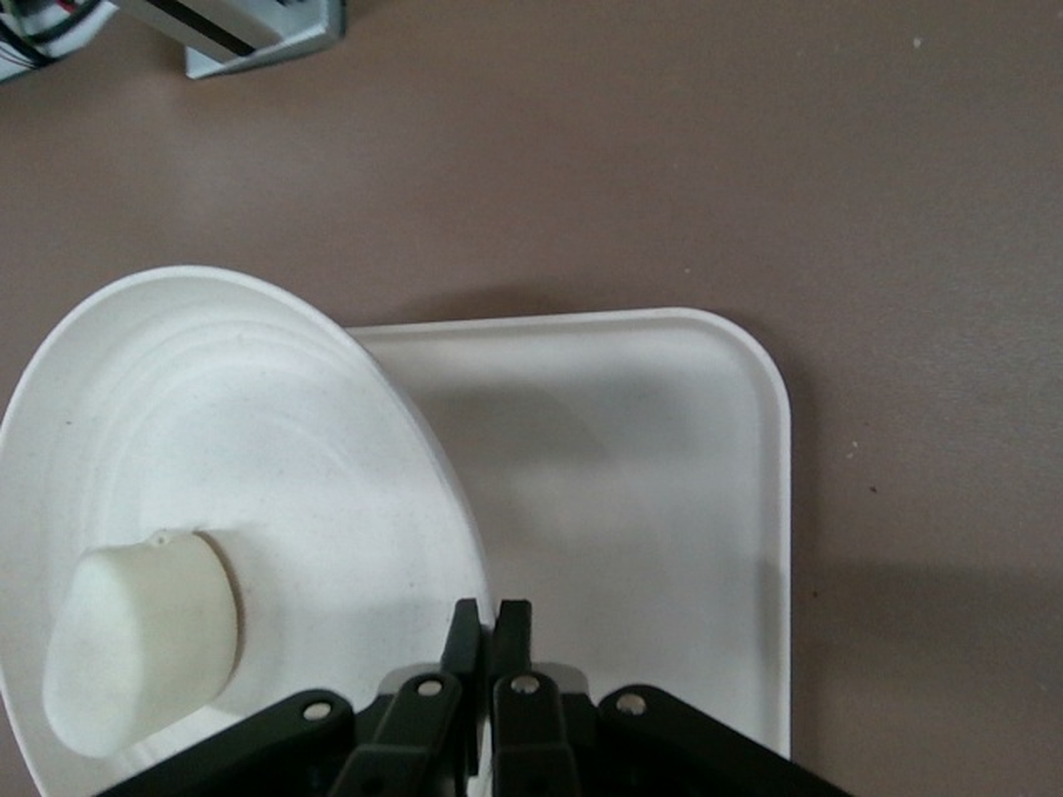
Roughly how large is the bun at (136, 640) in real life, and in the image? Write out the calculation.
Physical span ≈ 6.0 cm
Edges: (114, 547), (158, 731)
Span in the image = √((158 - 114)² + (731 - 547)²) = 189 px
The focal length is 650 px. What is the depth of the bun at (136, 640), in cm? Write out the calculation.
Depth = focal length · physical span / span in the image = 650 · 6.0 / 189 = 20.6 cm
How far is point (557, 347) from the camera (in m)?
0.220
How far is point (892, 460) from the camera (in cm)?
18.5
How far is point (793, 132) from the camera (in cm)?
19.5
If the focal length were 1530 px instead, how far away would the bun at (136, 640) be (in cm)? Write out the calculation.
Depth = focal length · physical span / span in the image = 1530 · 6.0 / 189 = 48.6 cm
